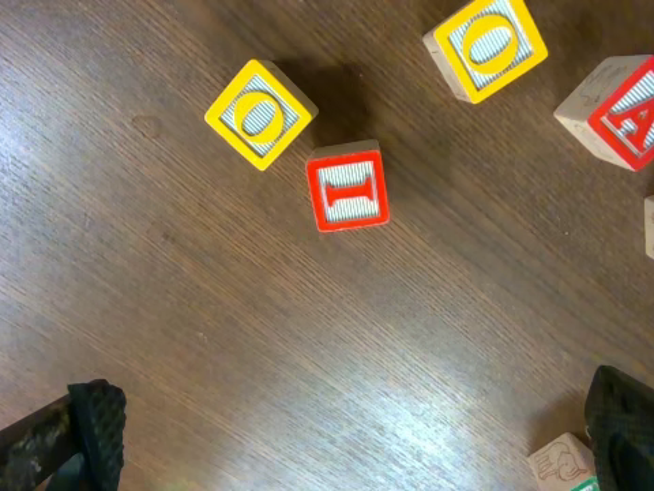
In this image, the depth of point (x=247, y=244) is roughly 22.0 centimeters.
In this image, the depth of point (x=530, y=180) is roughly 19.7 centimeters.
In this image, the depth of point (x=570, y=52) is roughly 17.7 centimeters.
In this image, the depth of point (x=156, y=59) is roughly 19.2 centimeters.
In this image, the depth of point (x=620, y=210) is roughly 19.8 centimeters.
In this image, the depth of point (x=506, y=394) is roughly 23.9 centimeters.
